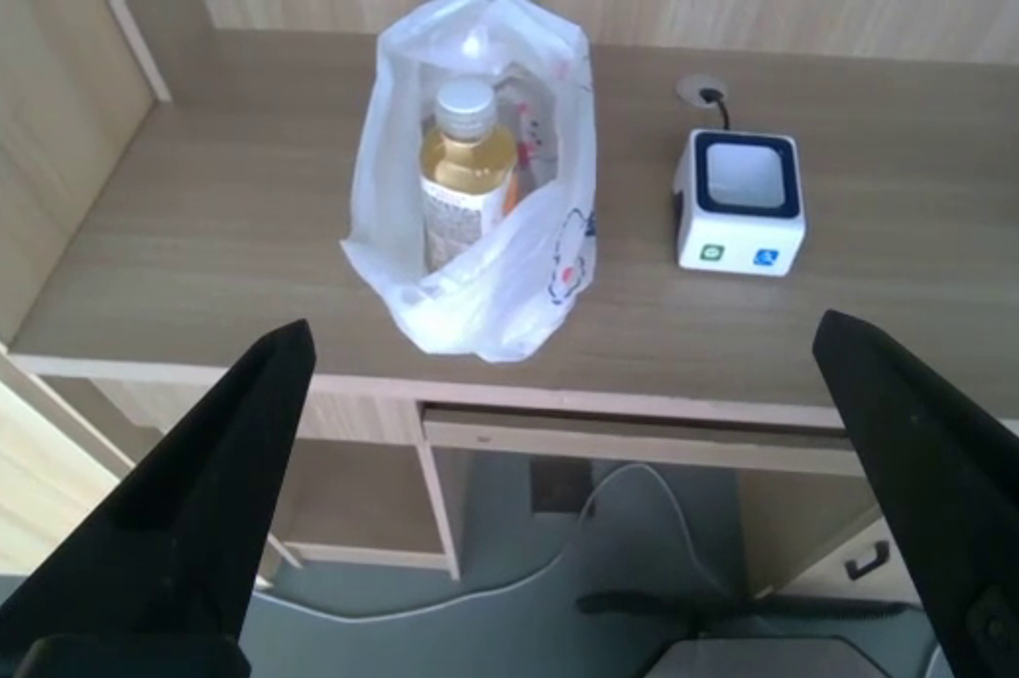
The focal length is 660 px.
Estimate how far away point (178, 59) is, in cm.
69.7
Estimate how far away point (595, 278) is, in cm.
55.9
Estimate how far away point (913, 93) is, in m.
0.702
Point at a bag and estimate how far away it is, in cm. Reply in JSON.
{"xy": [482, 307], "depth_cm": 42.0}
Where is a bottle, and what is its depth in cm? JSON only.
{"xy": [469, 154], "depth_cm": 42.5}
